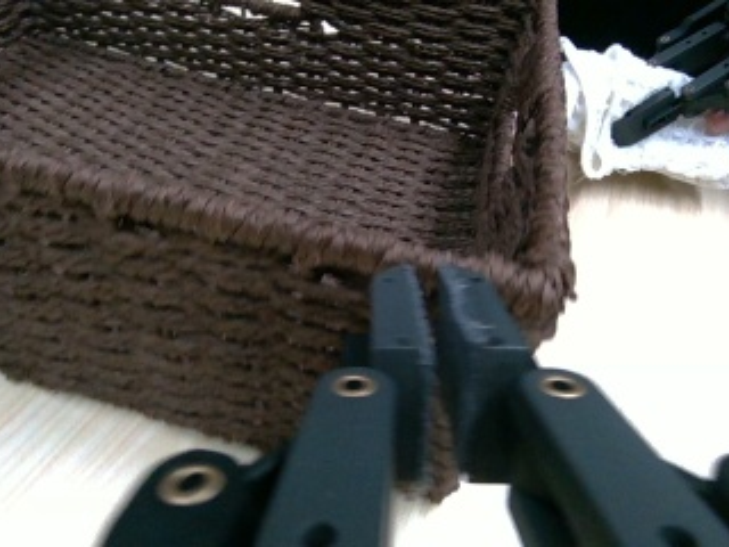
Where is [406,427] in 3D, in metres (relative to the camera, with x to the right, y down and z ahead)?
(0.007, 0.024, 0.077)

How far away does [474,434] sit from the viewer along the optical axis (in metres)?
0.078

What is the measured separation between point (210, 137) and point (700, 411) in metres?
0.330

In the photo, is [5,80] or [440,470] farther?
[5,80]

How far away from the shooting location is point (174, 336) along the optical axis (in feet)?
0.548

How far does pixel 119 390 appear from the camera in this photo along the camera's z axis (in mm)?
199

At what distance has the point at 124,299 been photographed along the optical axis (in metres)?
0.161

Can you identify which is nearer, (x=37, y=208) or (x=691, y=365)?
(x=37, y=208)

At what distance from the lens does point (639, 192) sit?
34.7 cm

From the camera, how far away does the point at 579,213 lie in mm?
327

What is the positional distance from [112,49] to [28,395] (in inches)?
12.29

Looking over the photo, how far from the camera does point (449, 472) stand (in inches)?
6.83

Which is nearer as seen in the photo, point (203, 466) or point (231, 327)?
point (203, 466)

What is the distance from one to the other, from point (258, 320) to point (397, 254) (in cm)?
5.8

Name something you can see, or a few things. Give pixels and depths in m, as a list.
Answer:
- basket [183,263]: 0.136 m

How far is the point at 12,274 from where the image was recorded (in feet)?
0.552

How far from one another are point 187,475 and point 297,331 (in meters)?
0.083

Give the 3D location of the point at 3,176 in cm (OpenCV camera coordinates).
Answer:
(-9.0, -2.4, 12.6)
